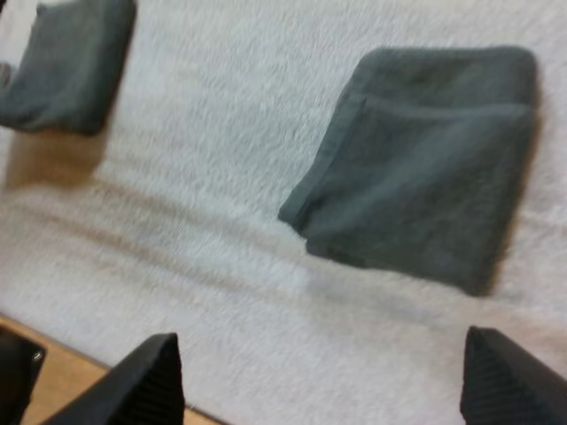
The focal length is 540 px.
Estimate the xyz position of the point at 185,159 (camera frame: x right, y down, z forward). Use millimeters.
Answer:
(-94, -55, 489)

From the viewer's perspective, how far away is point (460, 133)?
0.378 m

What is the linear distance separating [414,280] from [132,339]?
24.7 centimetres

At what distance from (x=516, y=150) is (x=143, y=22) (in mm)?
374

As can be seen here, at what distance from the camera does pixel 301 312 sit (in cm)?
40.9

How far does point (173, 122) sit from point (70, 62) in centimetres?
13.9

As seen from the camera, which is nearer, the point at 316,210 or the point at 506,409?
the point at 506,409

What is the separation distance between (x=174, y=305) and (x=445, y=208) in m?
0.235

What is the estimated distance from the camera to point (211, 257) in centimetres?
45.5

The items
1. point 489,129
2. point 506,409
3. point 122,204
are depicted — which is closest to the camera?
point 506,409

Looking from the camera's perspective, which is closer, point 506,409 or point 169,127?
point 506,409

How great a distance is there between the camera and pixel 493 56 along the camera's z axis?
0.380m

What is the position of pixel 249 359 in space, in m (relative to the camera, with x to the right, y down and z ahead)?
(-0.031, 0.107, 0.419)

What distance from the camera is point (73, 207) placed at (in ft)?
1.736

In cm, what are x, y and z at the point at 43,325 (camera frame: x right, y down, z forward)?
(-23.1, 9.8, 51.1)

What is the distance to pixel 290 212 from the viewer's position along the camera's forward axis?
422 millimetres

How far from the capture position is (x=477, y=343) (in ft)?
0.352

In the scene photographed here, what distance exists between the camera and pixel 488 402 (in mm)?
101

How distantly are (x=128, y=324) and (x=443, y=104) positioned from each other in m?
0.317

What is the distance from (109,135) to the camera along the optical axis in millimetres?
529

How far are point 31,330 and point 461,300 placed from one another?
387 millimetres

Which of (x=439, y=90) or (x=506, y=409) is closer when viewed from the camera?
(x=506, y=409)

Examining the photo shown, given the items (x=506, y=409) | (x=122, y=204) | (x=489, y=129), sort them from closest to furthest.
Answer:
(x=506, y=409) < (x=489, y=129) < (x=122, y=204)
